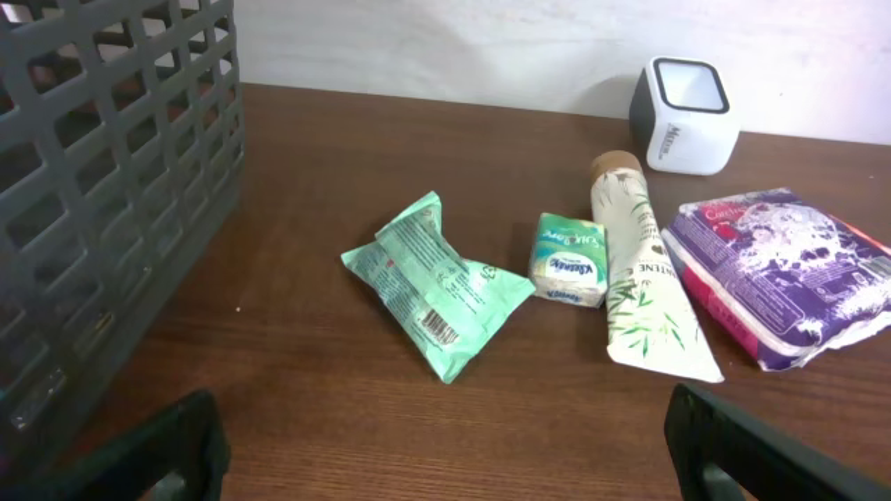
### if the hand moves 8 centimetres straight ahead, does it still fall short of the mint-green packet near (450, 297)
yes

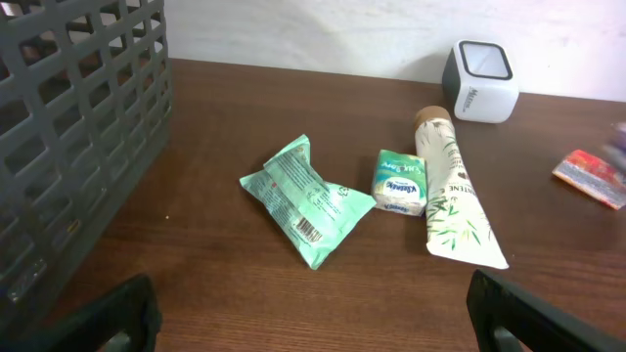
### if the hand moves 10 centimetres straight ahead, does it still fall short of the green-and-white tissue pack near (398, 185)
yes

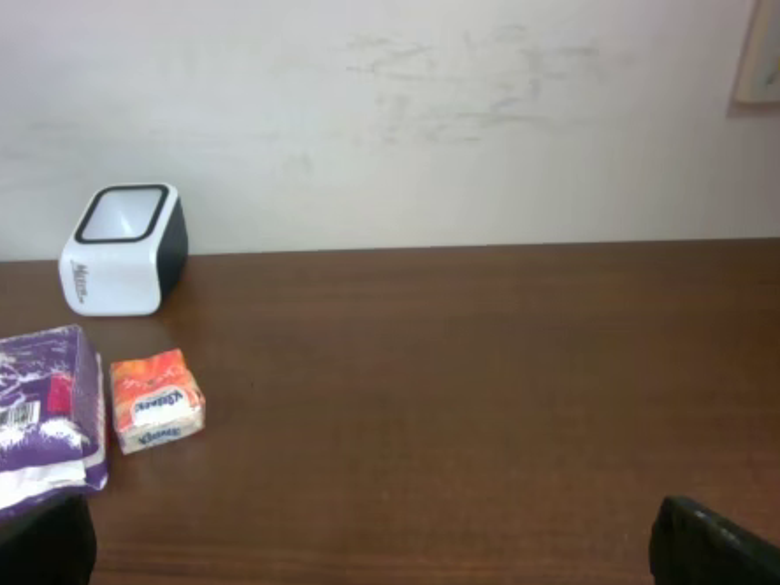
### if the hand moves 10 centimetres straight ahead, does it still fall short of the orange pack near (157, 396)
yes

